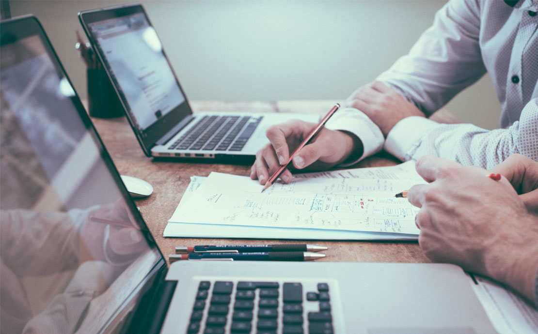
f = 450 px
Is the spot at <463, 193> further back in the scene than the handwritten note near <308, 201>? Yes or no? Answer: no
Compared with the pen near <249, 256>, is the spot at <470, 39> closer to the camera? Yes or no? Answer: no
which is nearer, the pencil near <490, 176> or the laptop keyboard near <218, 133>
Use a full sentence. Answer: Looking at the pencil near <490, 176> and the laptop keyboard near <218, 133>, what sits nearer the lens is the pencil.
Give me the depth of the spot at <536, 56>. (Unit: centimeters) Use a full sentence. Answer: The estimated depth of the spot at <536, 56> from the camera is 62.2 cm.
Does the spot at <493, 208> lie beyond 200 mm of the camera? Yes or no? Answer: yes
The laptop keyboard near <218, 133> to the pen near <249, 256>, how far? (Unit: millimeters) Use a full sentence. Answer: The real-world distance between the laptop keyboard near <218, 133> and the pen near <249, 256> is approximately 302 mm.
